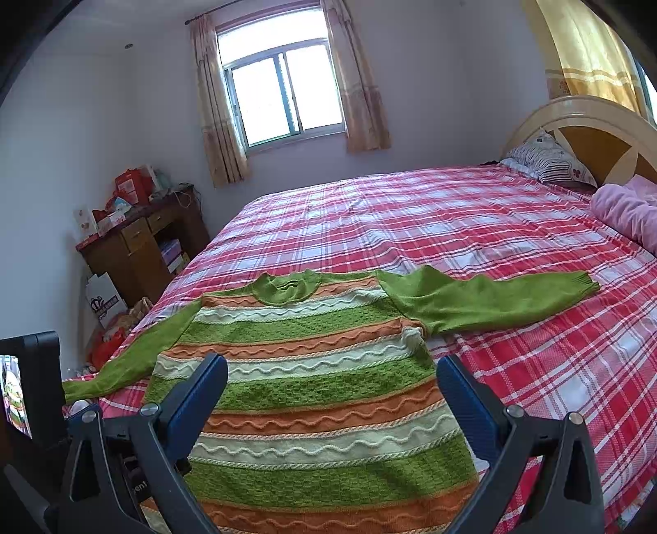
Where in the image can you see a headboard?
[596,134]

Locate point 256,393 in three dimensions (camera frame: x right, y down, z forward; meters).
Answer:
(-0.092, 0.137, 0.281)

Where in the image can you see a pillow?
[546, 160]

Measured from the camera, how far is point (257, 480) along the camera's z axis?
0.619 ft

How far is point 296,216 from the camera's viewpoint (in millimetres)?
909

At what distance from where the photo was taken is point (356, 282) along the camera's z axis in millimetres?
454

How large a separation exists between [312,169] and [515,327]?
2187mm

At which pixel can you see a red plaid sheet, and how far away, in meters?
[432, 222], 0.636 meters

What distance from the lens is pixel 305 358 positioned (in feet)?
1.064

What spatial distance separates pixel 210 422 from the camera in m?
0.250

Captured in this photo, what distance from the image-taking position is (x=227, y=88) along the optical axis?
1.666 m

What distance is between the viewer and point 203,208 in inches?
88.60

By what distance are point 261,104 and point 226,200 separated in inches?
39.54

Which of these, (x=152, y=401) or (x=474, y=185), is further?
(x=474, y=185)

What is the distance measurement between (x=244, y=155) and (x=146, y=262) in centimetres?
124.7

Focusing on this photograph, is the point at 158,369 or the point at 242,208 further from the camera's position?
the point at 242,208

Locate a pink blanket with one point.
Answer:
(628,210)

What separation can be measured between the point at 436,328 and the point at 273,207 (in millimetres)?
1013

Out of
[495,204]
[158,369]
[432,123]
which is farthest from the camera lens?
[432,123]

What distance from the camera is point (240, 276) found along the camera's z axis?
56.4 centimetres

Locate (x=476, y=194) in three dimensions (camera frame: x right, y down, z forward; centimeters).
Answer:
(55.3, -33.6, 80.3)
